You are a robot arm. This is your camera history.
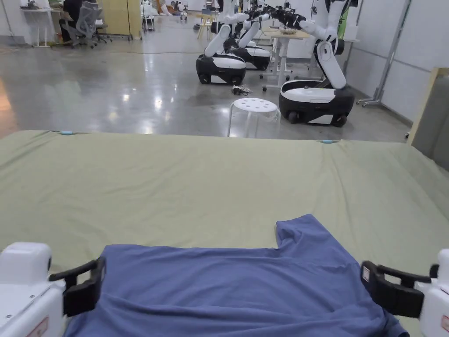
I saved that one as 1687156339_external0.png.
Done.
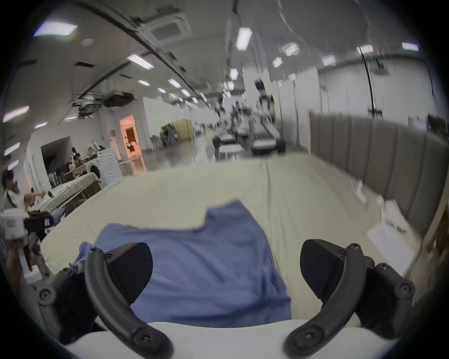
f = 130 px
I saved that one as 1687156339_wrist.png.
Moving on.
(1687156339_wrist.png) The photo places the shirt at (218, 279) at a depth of 0.25 m.
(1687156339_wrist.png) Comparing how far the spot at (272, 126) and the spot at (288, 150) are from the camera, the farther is the spot at (288, 150).
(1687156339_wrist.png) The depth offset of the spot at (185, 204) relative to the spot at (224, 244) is 0.22 m.
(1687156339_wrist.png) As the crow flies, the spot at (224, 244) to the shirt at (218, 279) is 0.10 m.
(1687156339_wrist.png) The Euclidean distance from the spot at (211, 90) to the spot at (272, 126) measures 6.81 m.
